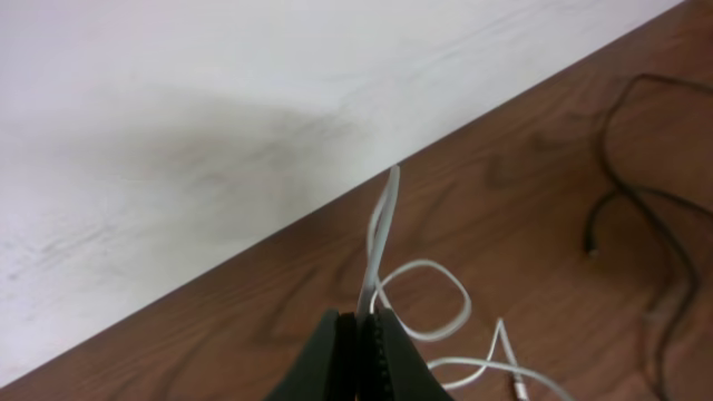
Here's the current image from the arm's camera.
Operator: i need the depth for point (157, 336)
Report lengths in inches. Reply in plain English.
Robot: Looking through the camera, point (157, 336) is about 15.6 in away.
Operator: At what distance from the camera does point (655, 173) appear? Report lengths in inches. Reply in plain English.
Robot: The distance from the camera to point (655, 173) is 18.0 in.
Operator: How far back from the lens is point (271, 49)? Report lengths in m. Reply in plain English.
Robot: From where the picture was taken, point (271, 49) is about 0.264 m away.
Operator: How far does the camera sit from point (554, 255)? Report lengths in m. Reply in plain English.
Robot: The distance between the lens and point (554, 255) is 0.413 m.
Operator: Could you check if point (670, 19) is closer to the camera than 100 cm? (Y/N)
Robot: Y.
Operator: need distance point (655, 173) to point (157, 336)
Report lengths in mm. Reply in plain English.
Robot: The estimated distance from point (157, 336) to point (655, 173) is 633 mm.
